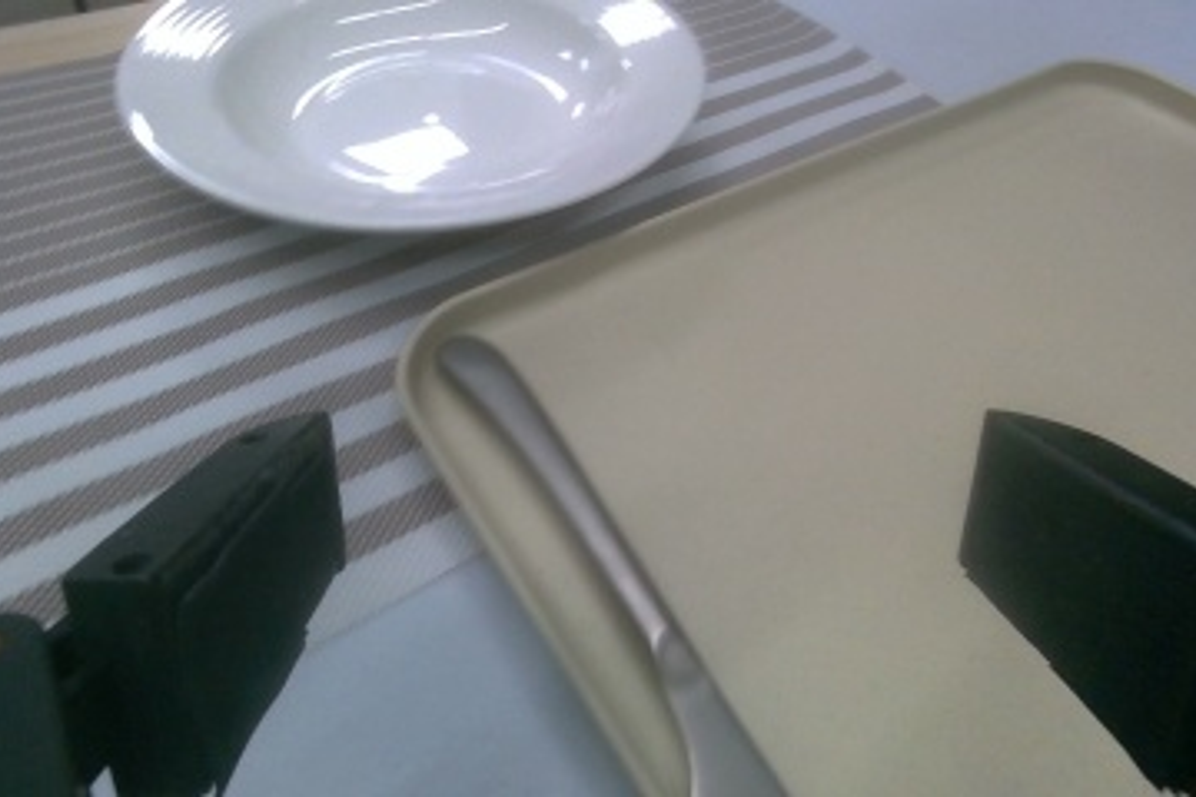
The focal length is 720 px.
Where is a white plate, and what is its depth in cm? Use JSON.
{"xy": [357, 114], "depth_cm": 29.0}
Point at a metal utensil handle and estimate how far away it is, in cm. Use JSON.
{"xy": [466, 370], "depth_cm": 21.2}
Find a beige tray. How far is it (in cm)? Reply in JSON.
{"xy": [1014, 257], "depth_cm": 26.6}
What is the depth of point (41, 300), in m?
0.225
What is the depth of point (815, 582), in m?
0.184
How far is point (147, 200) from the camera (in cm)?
25.7
